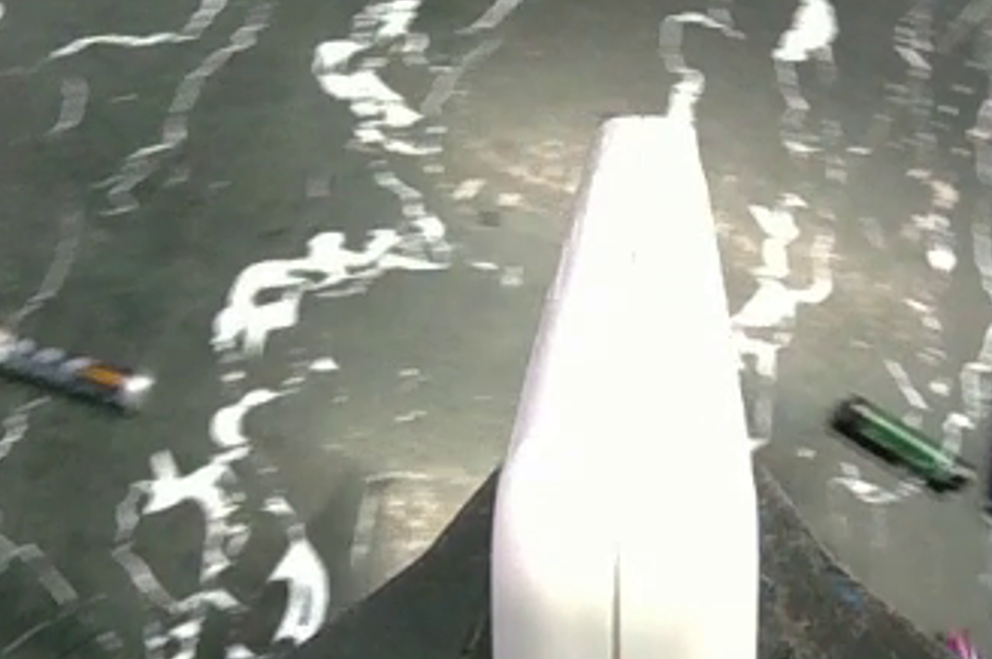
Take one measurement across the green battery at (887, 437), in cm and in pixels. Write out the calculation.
Real span ≈ 4.5 cm
Edge pixels: (837, 407), (963, 485)
Span in the image = sqrt((963 - 837)^2 + (485 - 407)^2) = 148 px
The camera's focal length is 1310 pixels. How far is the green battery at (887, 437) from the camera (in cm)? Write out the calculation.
Distance from the camera = focal length * real span / span in the image = 1310 * 4.5 / 148 = 39.8 cm
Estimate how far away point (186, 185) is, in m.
0.343
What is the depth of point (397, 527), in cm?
33.8
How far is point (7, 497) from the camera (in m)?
0.309
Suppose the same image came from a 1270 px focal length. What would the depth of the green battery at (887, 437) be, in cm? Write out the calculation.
Distance from the camera = focal length * real span / span in the image = 1270 * 4.5 / 148 = 38.6 cm
